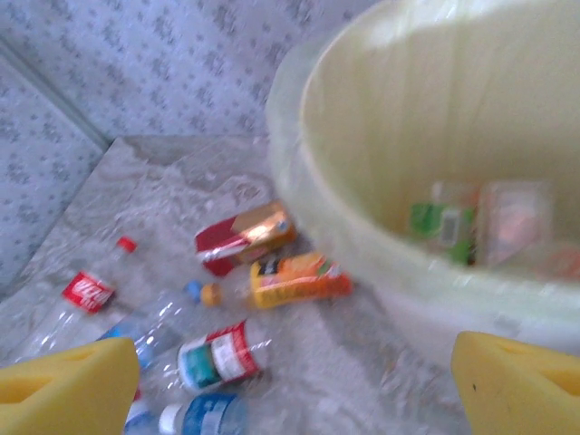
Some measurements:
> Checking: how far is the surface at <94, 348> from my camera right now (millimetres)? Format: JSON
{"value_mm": 83}
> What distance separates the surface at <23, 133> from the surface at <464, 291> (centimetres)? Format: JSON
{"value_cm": 87.5}
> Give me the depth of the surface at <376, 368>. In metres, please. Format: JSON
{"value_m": 0.405}
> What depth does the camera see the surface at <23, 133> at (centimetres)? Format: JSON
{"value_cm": 72.4}
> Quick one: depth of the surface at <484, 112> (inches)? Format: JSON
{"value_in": 13.7}
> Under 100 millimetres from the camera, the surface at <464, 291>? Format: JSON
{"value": false}
